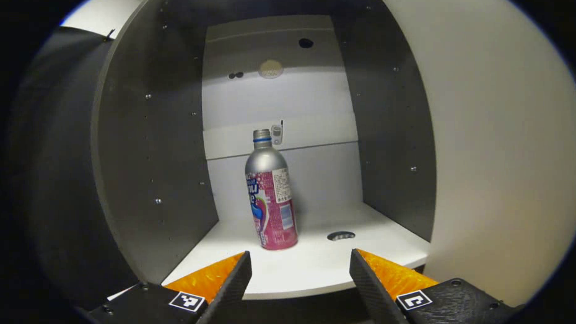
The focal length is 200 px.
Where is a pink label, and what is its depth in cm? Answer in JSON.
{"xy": [271, 196], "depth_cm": 25.8}
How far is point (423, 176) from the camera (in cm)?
20.9
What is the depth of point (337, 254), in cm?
22.8
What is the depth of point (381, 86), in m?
0.274
